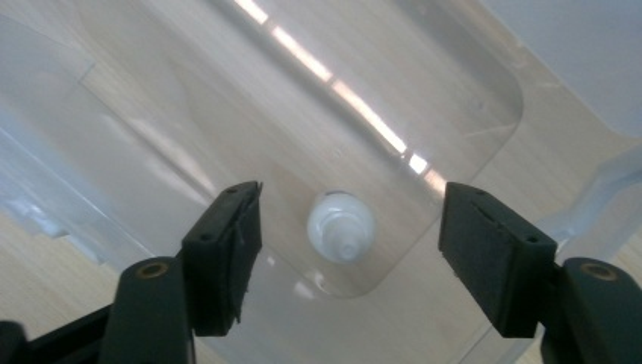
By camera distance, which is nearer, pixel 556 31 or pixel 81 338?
pixel 81 338

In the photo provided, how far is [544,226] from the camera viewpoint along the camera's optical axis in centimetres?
20.7

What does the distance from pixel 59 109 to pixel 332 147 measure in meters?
0.16

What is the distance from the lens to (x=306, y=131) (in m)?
0.20

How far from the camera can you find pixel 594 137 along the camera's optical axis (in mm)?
204

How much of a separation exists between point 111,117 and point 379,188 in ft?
0.54

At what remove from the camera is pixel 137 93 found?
193mm

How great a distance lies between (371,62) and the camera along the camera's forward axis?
19.7 centimetres

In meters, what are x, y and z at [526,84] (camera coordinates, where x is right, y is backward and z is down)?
(0.126, -0.201, -0.060)

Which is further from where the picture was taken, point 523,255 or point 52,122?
point 52,122

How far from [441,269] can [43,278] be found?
0.24 meters

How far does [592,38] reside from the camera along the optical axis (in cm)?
20.1

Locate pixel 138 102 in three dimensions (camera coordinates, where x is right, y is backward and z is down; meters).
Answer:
(-0.107, -0.193, -0.047)

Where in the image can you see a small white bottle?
(341, 226)

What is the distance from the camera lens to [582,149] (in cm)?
20.4

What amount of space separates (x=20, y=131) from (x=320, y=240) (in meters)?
0.19

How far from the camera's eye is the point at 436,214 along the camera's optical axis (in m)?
0.20
